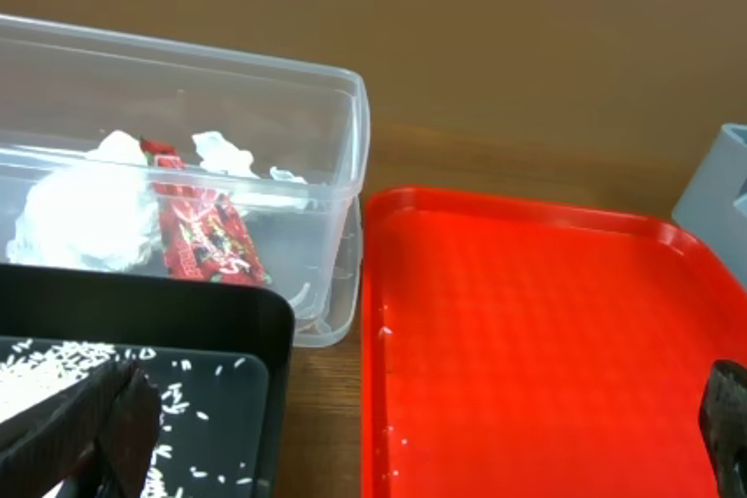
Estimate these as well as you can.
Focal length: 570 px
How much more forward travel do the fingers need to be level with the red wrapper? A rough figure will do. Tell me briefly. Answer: Roughly 172mm ahead of the tips.
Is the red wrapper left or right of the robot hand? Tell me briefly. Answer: Left, no doubt.
